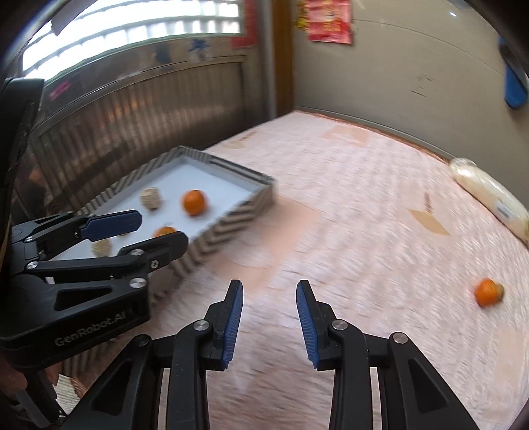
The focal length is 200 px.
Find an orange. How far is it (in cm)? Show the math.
Position in the image: (193, 200)
Opposite edges: (191, 190), (197, 215)
Apparent size = √((197 − 191)² + (215 − 190)²) = 26 px
True size ≈ 3.1 cm
Distance from the camera = focal length × true size ÷ apparent size = 200 × 3.1 ÷ 26 = 23.8 cm
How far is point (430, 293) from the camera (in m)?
0.154
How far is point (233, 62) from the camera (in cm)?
44.5
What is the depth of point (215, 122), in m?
0.530
